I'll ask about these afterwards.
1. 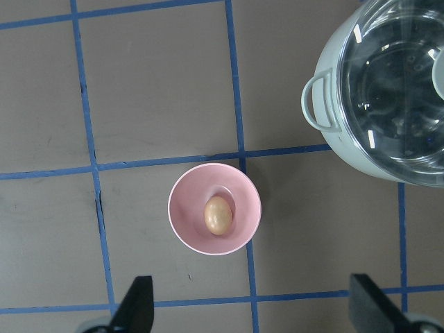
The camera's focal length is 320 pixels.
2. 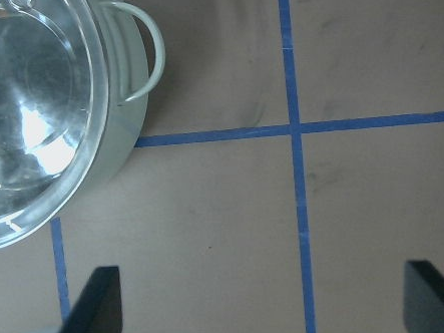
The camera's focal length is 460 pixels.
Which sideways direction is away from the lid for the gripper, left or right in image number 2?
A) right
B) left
A
